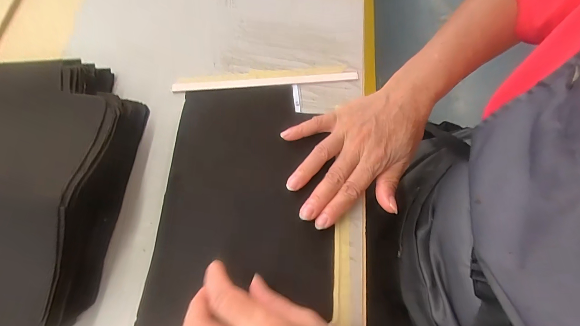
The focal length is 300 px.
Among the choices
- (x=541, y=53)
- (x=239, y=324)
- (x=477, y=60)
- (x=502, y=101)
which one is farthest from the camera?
(x=477, y=60)

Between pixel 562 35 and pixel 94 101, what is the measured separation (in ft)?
1.36

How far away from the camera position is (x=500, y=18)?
31.6 centimetres

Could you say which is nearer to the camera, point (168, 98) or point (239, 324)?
point (239, 324)

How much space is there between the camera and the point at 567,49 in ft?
0.75

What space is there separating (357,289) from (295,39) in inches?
11.73

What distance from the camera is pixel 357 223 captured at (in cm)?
30.6

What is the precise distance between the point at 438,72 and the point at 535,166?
5.19 inches

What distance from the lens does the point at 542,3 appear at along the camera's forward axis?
281 millimetres

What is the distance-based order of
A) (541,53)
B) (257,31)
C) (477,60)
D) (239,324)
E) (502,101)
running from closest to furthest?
1. (239,324)
2. (541,53)
3. (502,101)
4. (477,60)
5. (257,31)

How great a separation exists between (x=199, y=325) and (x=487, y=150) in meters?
0.27

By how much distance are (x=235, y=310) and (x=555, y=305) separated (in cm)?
19.9

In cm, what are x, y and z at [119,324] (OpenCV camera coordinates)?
(-15.0, 14.2, 26.7)

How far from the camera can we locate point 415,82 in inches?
12.10

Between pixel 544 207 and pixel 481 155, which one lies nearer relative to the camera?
pixel 544 207

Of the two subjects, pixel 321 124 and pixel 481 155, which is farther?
pixel 321 124

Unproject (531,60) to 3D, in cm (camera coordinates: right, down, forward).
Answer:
(20.7, -8.8, 26.0)

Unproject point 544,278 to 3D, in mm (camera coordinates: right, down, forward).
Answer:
(158, 71, 188)

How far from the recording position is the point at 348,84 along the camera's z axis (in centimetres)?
36.2

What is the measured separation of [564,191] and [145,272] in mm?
334

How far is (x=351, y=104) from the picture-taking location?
1.093ft

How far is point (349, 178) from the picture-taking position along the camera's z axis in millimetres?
303

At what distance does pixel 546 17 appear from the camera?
27.9 cm
